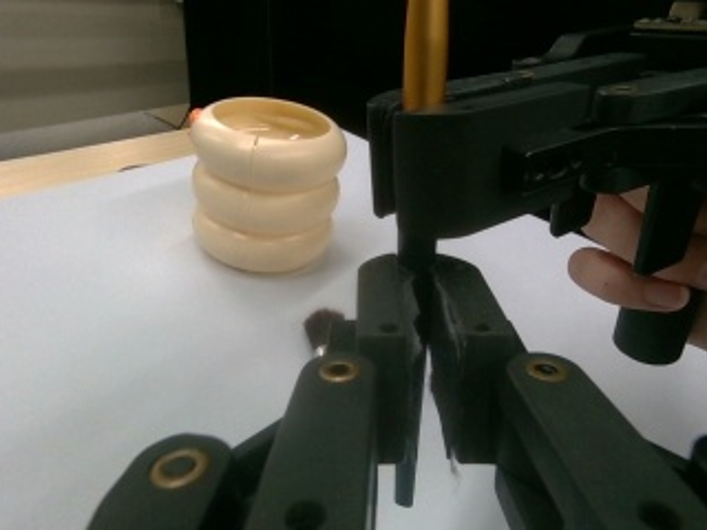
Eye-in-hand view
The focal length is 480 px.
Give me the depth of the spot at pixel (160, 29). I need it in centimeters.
Depth: 161.0 cm.
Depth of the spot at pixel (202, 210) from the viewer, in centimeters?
The depth is 33.6 cm.
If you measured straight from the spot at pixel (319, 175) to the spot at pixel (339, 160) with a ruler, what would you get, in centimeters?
Straight line: 2.1 cm.
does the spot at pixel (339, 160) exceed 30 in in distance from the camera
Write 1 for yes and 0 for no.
0
